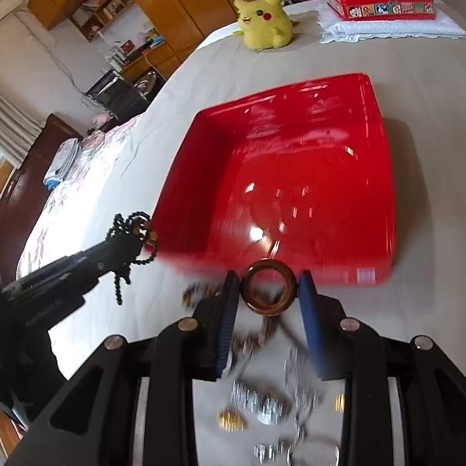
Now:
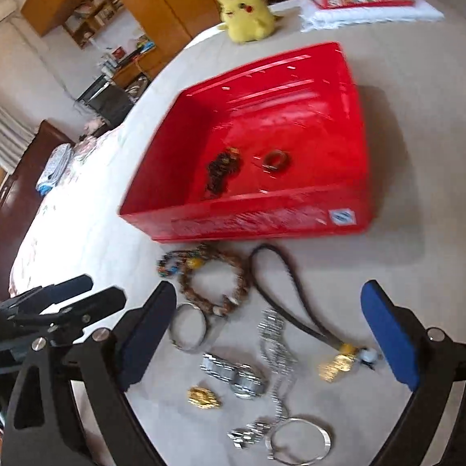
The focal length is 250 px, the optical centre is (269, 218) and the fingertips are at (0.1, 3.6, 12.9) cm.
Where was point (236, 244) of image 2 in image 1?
[261, 285]
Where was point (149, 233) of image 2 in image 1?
[172, 262]
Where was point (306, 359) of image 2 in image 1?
[324, 390]
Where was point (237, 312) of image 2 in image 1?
[263, 348]
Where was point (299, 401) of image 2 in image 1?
[317, 424]
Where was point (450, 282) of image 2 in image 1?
[453, 331]
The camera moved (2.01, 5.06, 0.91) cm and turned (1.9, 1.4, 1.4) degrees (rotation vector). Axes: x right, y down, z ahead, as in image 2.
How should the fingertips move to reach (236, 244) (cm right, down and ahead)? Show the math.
Match in image 1: (261, 285)
Lens distortion: small
Corrected for the turn = (261, 285) rotated by (-1.9, -1.4, -1.4) degrees = (257, 294)
Shift in y = 294 - 244 = 50 px
Pixels from centre = 294 - 218 = 76 px
Depth = (focal length · move down - pixels from centre · move ahead) / shift = (250 · 5.06 - 76 · 0.91) / 50 = (1265 - 69.16) / 50 = 1195.84 / 50 = 23.9 cm
Right of the camera = (x - centre x) · depth / focal length = (236 - 269) · 23.9 / 250 = -3.2 cm
Down from the camera = (y - centre y) · depth / focal length = (244 - 218) · 23.9 / 250 = 2.5 cm
From the fingertips = (right, down, depth) - fingertips = (-3.2, 2.5, 23.9) - (0.1, 3.6, 12.9) = (-3.3, -1.1, 11.0) cm
If I closed now, would that point be between the fingertips? no
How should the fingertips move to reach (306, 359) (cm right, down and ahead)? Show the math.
Match in image 1: (324, 390)
Lens distortion: too large to triangulate
Depth ≈ 16.4 cm
Right of the camera ≈ 2.8 cm
Down from the camera ≈ 10.6 cm
From the fingertips = (right, down, depth) - fingertips = (2.8, 10.6, 16.4) - (0.1, 3.6, 12.9) = (2.7, 7.0, 3.5) cm
If I closed now, would that point be between the fingertips? no
